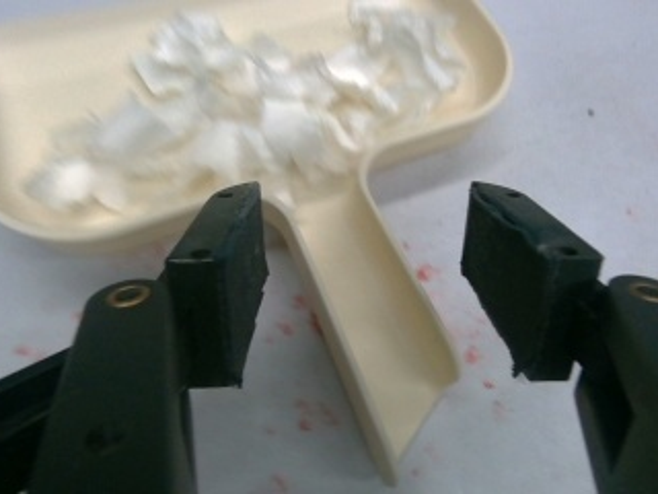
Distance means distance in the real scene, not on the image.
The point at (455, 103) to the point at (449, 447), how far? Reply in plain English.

That's roughly 120 millimetres.

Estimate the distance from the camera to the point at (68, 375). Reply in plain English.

Around 61 millimetres.

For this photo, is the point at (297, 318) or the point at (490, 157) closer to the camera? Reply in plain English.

The point at (297, 318) is closest.

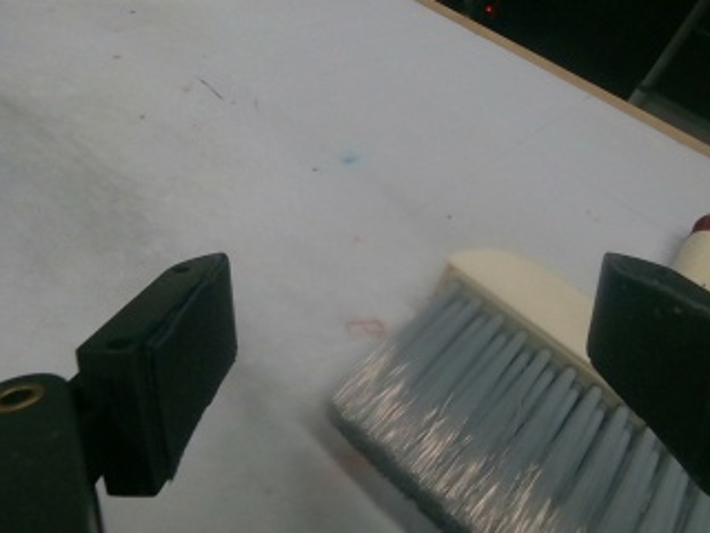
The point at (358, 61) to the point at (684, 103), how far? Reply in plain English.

That's roughly 1480 millimetres.

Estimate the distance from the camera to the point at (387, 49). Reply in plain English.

Around 361 millimetres.

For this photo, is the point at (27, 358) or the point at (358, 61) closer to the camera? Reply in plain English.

The point at (27, 358) is closest.

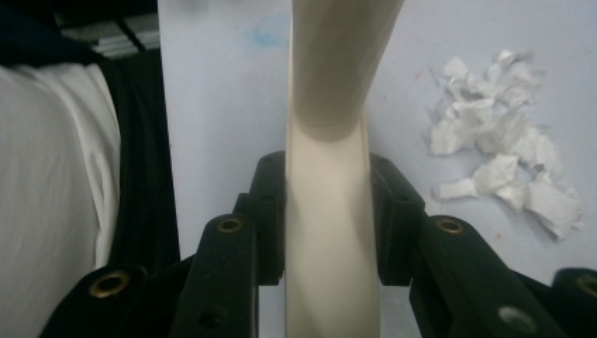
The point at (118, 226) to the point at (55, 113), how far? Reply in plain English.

That's roughly 104 millimetres.

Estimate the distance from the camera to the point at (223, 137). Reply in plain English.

Around 216 millimetres.

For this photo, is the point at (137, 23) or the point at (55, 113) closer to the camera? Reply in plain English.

The point at (55, 113) is closest.

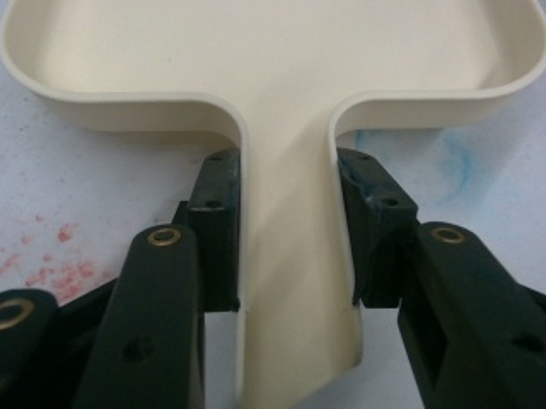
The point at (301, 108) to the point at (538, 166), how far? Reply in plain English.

That's roughly 102 millimetres.

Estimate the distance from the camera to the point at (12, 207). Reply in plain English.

Around 126 millimetres.

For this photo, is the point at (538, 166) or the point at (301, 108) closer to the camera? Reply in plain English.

The point at (301, 108) is closest.

